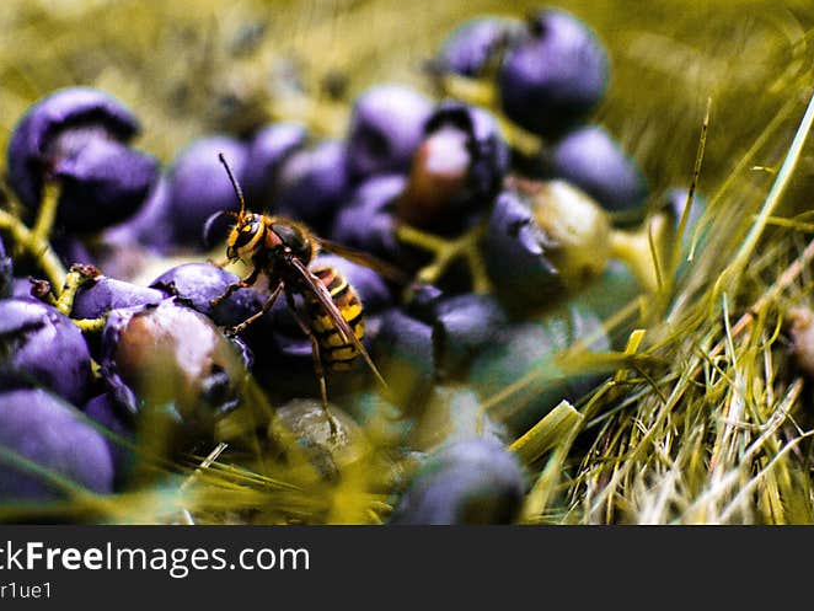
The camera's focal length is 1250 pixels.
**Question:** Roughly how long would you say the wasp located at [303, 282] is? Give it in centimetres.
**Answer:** 2.6 centimetres

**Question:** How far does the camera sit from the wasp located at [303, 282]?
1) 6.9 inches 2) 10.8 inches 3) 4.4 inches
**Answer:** 3)

